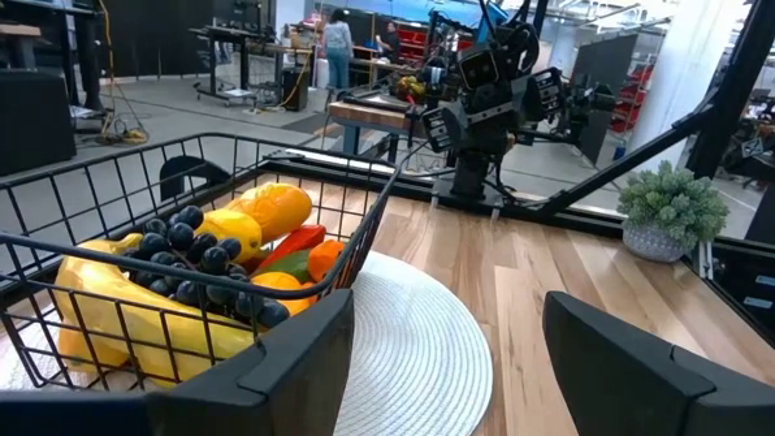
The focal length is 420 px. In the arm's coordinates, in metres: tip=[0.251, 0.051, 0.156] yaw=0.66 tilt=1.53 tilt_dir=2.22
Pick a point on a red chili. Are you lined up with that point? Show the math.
Red chili: at (304, 238)
Spot straight below the gripper: below the image
Error right in the image ~ -0.112 m
Error up in the image ~ 0.309 m
Image right, in the arm's axes = (cos(yaw), sin(yaw)) = (cos(0.66), sin(0.66)) = (0.790, 0.613)
Image up, in the arm's axes = (-sin(yaw), cos(yaw)) = (-0.613, 0.790)
Move = error right * image right + error up * image up = -0.112 * (0.790, 0.613) + 0.309 * (-0.613, 0.790) = (-0.278, 0.175) m
New position = tip + move = (0.251, 0.051) + (-0.278, 0.175) = (-0.027, 0.226) m
Distance to move = sqrt((-0.278)**2 + 0.175**2) = 0.328 m
Lined up (within 0.02 m)? 0.328 >= 0.02, so no
